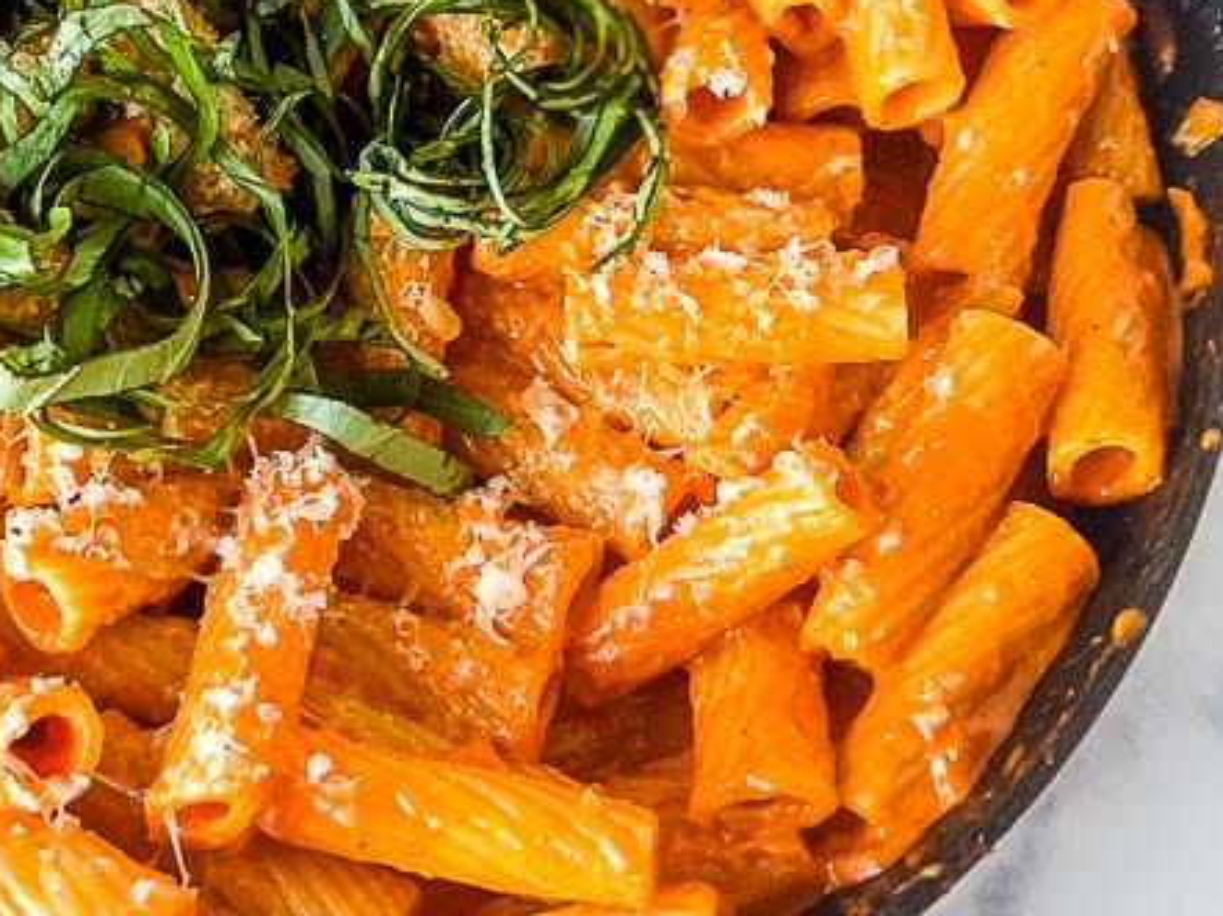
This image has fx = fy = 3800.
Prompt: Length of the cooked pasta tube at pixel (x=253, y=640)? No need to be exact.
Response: 5 centimetres

